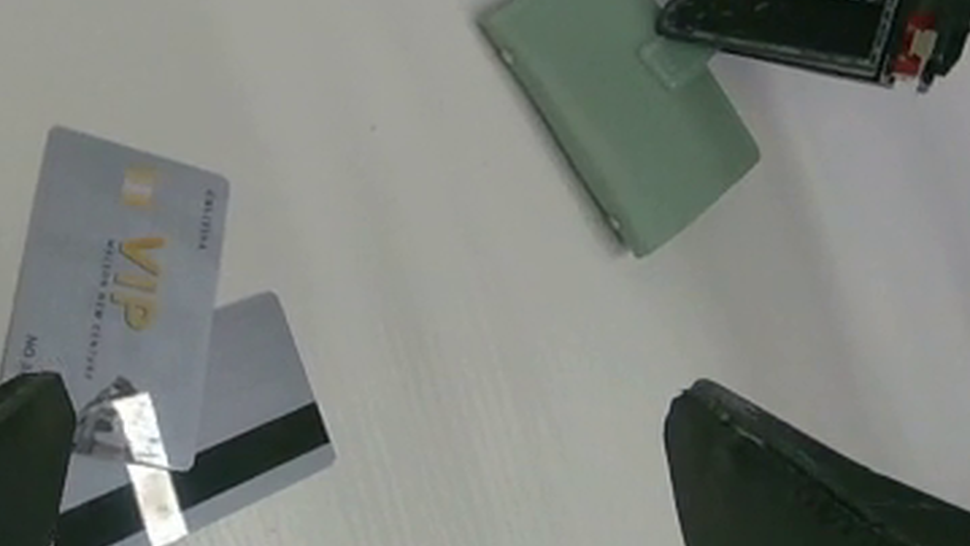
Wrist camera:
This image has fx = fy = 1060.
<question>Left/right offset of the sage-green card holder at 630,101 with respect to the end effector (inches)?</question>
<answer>3.9 in to the right</answer>
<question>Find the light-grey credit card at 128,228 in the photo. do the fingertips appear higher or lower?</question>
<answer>lower</answer>
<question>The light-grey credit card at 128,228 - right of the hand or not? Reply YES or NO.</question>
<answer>NO</answer>
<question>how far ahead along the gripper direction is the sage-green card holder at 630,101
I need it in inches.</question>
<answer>8.7 in</answer>
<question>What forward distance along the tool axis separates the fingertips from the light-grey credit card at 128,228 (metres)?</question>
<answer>0.114 m</answer>
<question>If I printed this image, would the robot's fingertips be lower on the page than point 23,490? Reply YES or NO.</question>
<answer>NO</answer>
